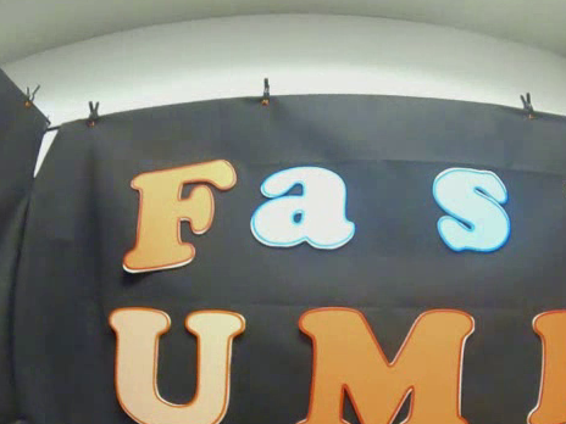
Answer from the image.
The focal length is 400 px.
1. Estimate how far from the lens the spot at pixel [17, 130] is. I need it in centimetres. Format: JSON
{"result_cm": 92.5}
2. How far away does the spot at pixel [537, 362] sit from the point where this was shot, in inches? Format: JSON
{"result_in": 23.9}
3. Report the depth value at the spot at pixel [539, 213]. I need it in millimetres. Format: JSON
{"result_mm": 750}
